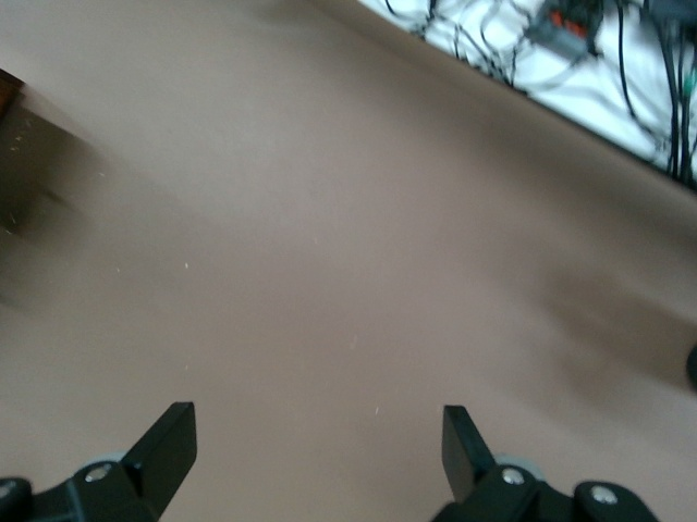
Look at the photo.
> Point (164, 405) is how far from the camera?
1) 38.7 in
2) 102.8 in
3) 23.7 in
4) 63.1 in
3)
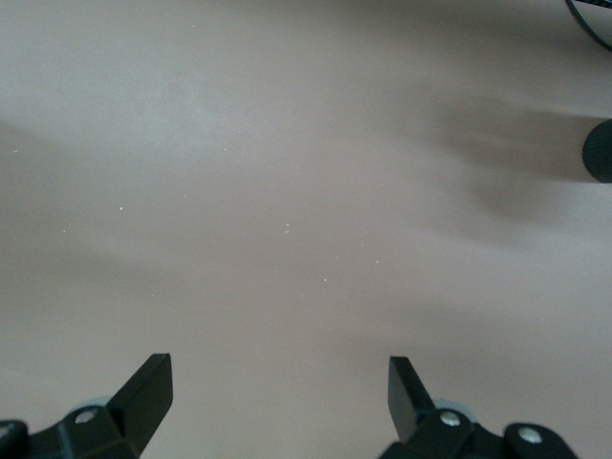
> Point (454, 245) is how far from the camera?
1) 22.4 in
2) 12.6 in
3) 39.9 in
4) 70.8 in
1)
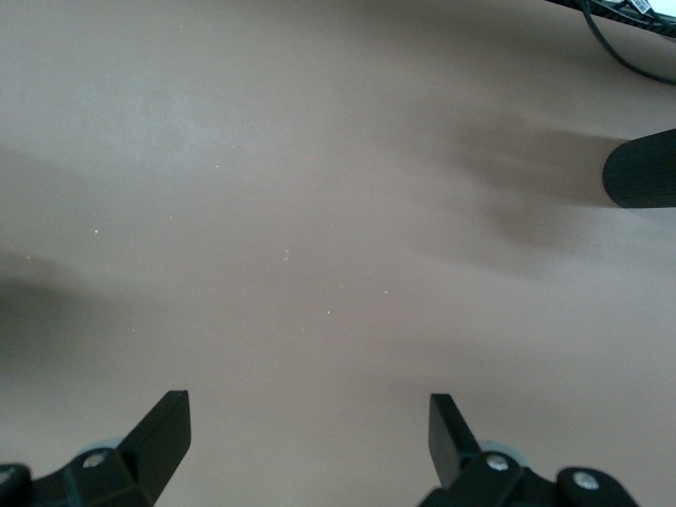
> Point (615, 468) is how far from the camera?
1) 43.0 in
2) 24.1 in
2)
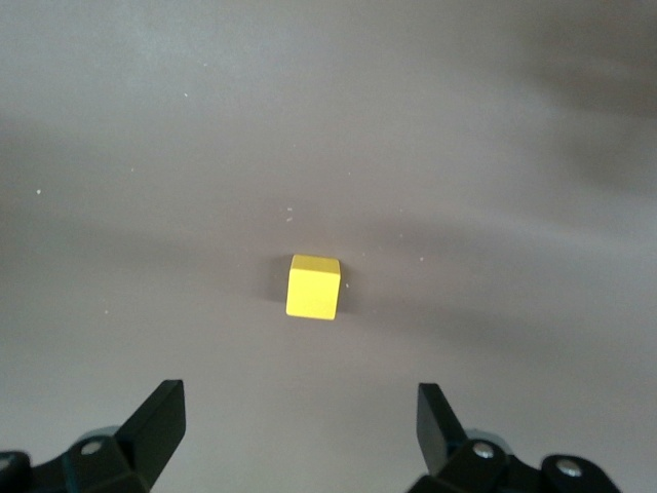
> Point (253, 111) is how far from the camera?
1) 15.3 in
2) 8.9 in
1)
